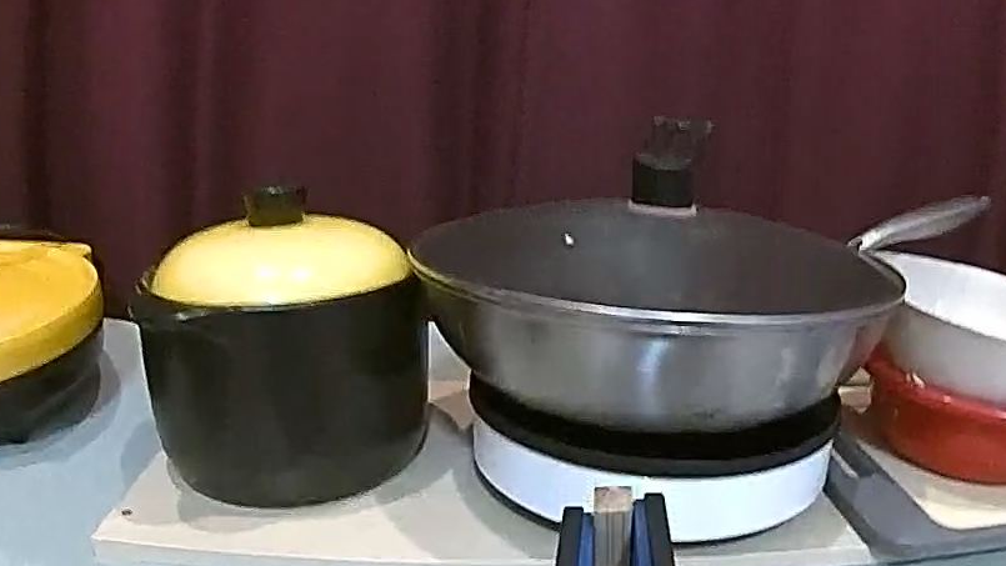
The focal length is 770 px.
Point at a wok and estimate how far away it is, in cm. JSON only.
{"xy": [652, 311], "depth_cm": 38.0}
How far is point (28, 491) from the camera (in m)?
0.416
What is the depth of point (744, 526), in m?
0.451
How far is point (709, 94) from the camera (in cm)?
82.1
